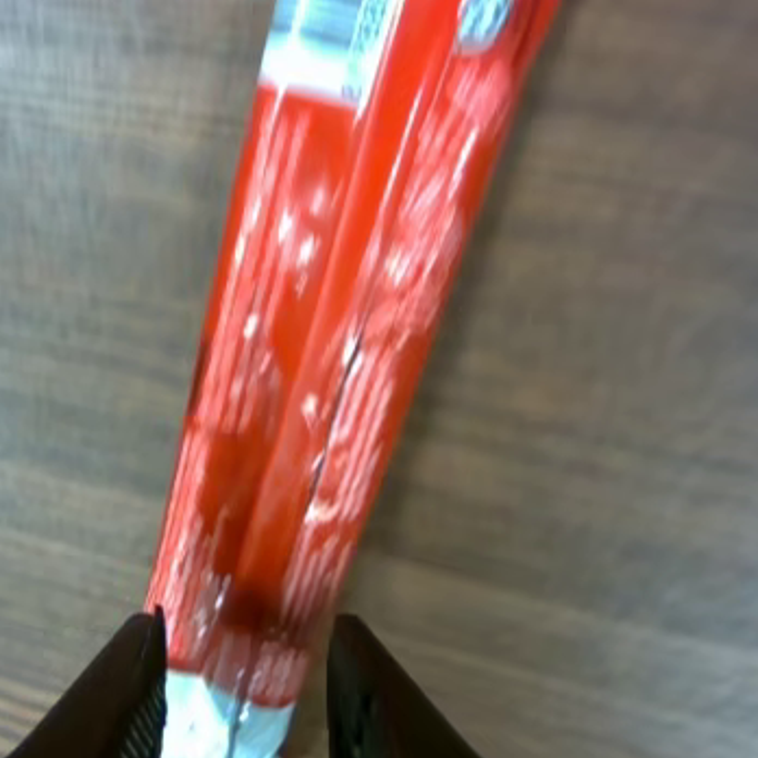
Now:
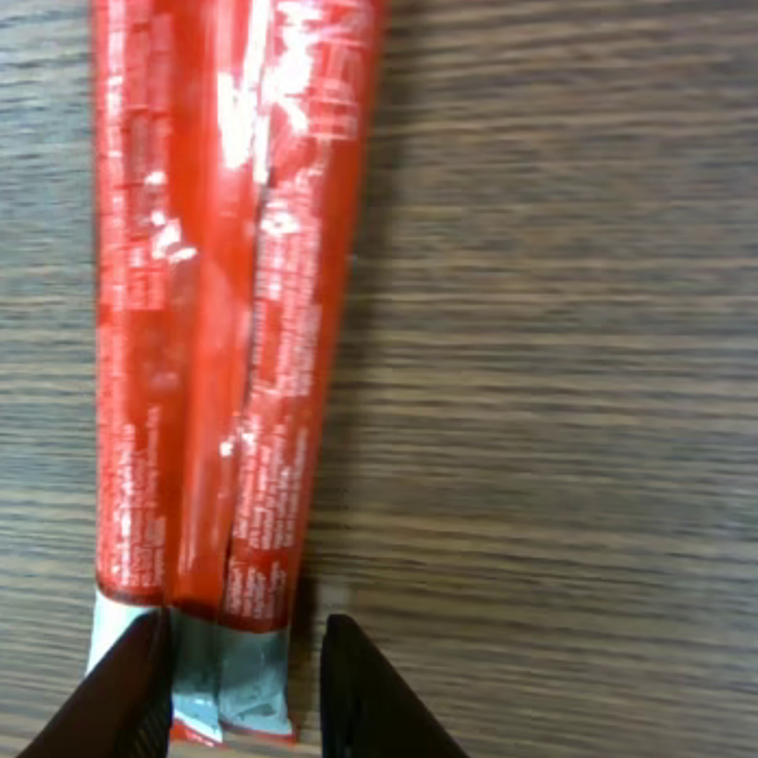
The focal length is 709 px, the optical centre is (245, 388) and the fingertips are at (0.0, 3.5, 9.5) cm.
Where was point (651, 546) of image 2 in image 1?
[592, 623]
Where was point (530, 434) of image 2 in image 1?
[514, 516]
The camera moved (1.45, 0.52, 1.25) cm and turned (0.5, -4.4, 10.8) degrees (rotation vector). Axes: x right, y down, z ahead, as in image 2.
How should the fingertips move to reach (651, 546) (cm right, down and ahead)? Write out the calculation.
In image 1: (592, 623)
Lens distortion: small
With the camera's turn undone = (592, 623) rotated by (-0.5, 4.4, -10.8) degrees = (704, 563)
Parallax in x = 704 − 651 = 53 px
Pixels from centre = 704 − 245 = 459 px
Depth = (focal length × move right − pixels from centre × move ahead) / parallax = (709 × 1.45 − 459 × 1.25) / 53 = (1028.05 − 573.75) / 53 = 454.3 / 53 = 8.6 cm
Right of the camera = (x − centre x) × depth / focal length = (651 − 245) × 8.6 / 709 = 4.9 cm
Down from the camera = (y − centre y) × depth / focal length = (546 − 388) × 8.6 / 709 = 1.9 cm
Offset = (right, down, depth) − fingertips = (4.9, 1.9, 8.6) − (0.0, 3.5, 9.5) = (4.9, -1.6, -0.9) cm
Between the fingers? maybe
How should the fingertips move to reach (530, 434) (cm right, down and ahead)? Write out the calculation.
In image 1: (514, 516)
Lens distortion: small
With the camera's turn undone = (514, 516) rotated by (-0.5, 4.4, -10.8) degrees = (599, 467)
Parallax in x = 599 − 530 = 69 px
Pixels from centre = 599 − 245 = 354 px
Depth = (focal length × move right − pixels from centre × move ahead) / parallax = (709 × 1.45 − 354 × 1.25) / 69 = (1028.05 − 442.5) / 69 = 585.55 / 69 = 8.5 cm
Right of the camera = (x − centre x) × depth / focal length = (530 − 245) × 8.5 / 709 = 3.4 cm
Down from the camera = (y − centre y) × depth / focal length = (434 − 388) × 8.5 / 709 = 0.6 cm
Offset = (right, down, depth) − fingertips = (3.4, 0.6, 8.5) − (0.0, 3.5, 9.5) = (3.4, -2.9, -1.0) cm
Between the fingers? no
